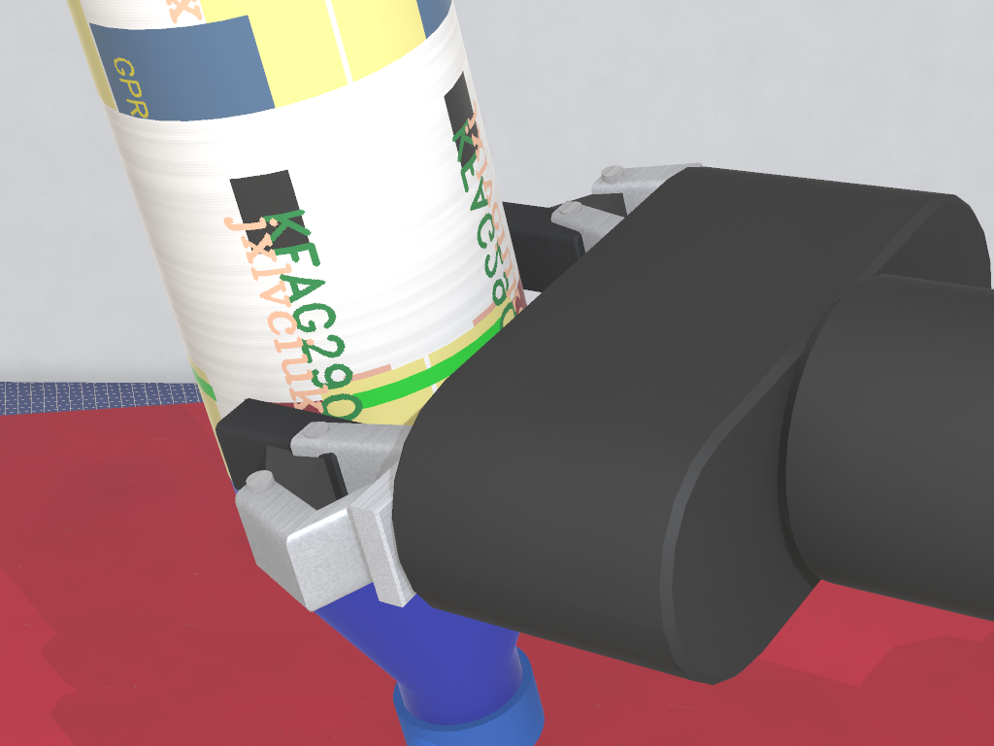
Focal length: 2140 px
In the actual world, point [57, 47] is how far from point [904, 283], in meters? -> Between point [57, 47] and point [904, 283], the distance is 2.964 m.
What is the direct line distance between point [90, 741] and point [310, 93], in meters? -> Point [90, 741] and point [310, 93] sit about 0.366 m from each other.
What is the distance between the camera and point [717, 10], in meters? -> In camera coordinates, point [717, 10] has a depth of 3.141 m.
